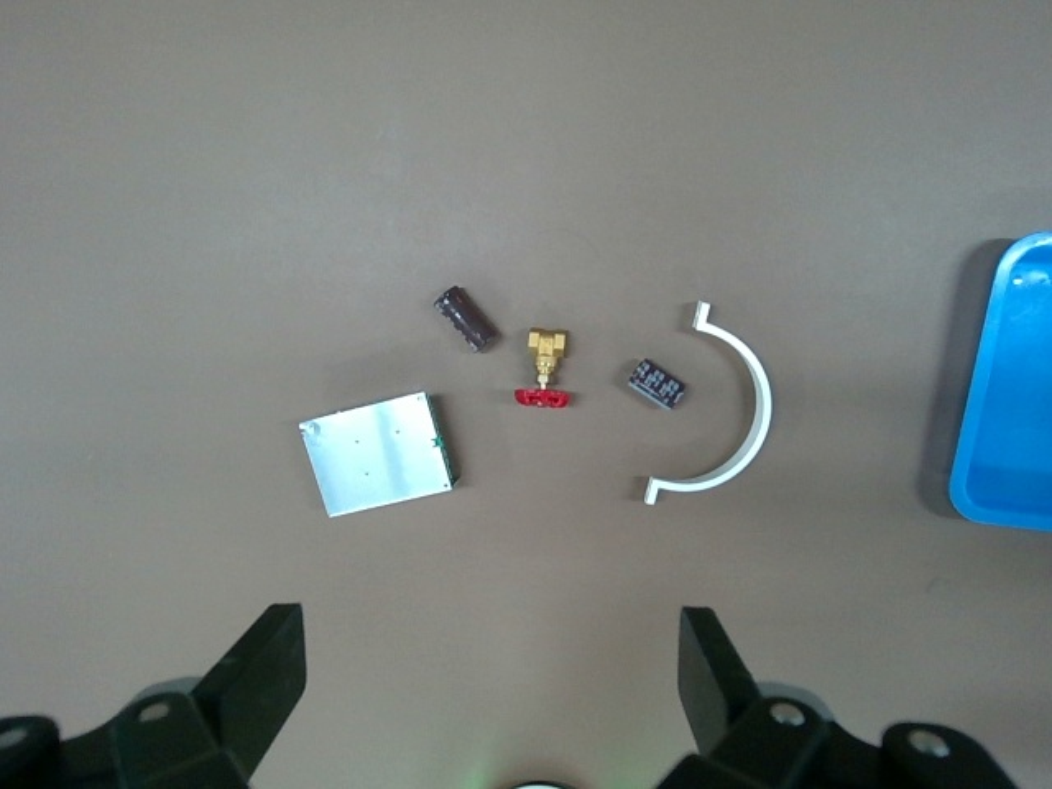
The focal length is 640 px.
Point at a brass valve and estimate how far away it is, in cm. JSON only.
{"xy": [544, 367], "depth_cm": 59.9}
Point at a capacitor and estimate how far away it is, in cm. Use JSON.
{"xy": [466, 318], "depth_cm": 59.9}
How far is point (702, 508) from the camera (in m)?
0.64
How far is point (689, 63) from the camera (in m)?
0.57
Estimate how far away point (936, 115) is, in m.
0.56
